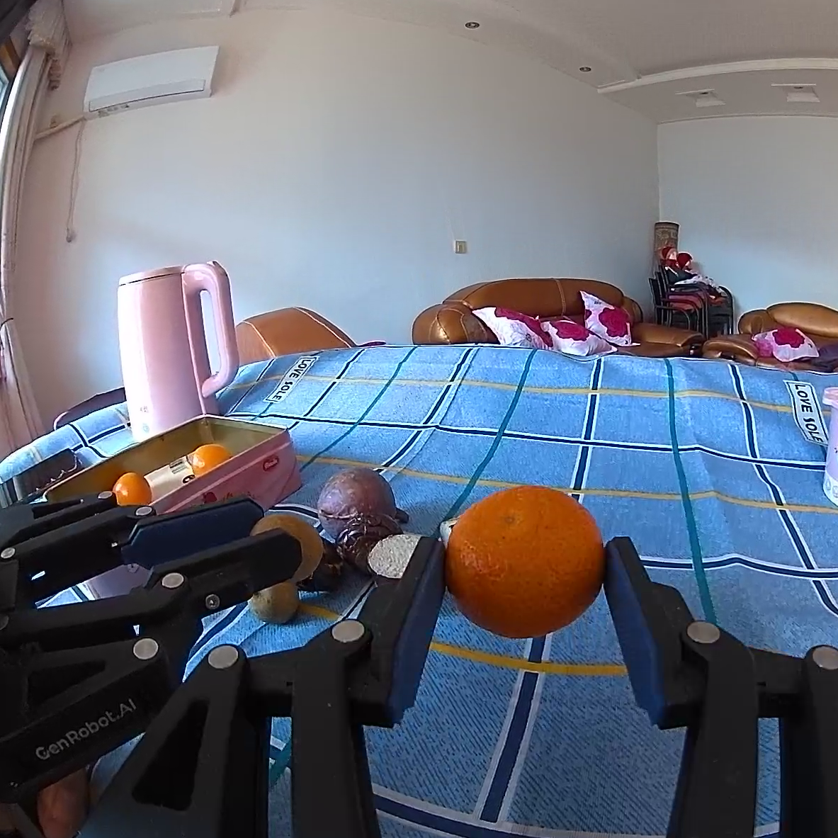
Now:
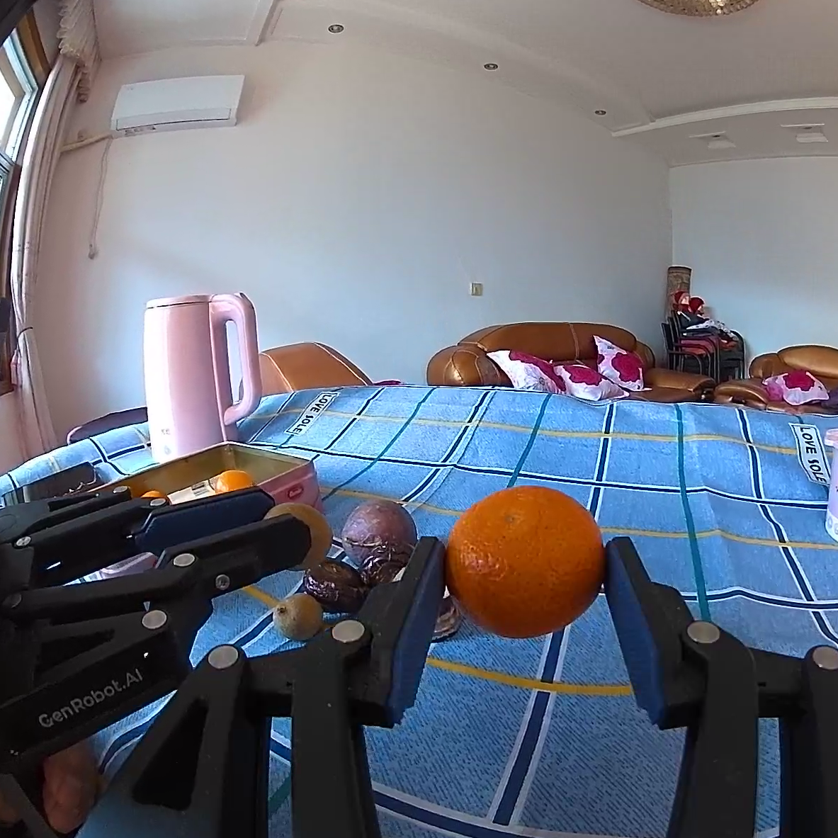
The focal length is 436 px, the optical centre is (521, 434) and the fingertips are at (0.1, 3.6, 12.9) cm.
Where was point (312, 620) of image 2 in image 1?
[287, 599]
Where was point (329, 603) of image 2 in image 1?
[305, 583]
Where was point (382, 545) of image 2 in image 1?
[358, 517]
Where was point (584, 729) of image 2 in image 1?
[576, 714]
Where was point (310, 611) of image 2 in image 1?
[285, 592]
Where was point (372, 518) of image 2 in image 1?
[347, 488]
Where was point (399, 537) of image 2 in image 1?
[376, 507]
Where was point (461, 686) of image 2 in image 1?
[444, 668]
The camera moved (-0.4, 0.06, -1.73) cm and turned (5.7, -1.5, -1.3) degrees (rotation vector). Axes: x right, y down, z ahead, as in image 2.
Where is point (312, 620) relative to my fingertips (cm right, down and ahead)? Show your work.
Match in image 1: (287, 599)
Lens distortion: too large to triangulate
Depth by eye ≈ 18.8 cm
Right of the camera ≈ -10.6 cm
Down from the camera ≈ 9.4 cm
From the fingertips = (right, down, depth) - fingertips = (-10.6, 9.4, 18.8) - (0.1, 3.6, 12.9) = (-10.7, 5.8, 5.9) cm
Between the fingers? no
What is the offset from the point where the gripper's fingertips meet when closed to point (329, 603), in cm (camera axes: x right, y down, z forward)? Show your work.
Match in image 1: (305, 583)
Lens distortion: too large to triangulate
Depth by eye ≈ 20.1 cm
Right of the camera ≈ -10.2 cm
Down from the camera ≈ 8.9 cm
From the fingertips = (right, down, depth) - fingertips = (-10.2, 8.9, 20.1) - (0.1, 3.6, 12.9) = (-10.3, 5.3, 7.2) cm
Between the fingers? no
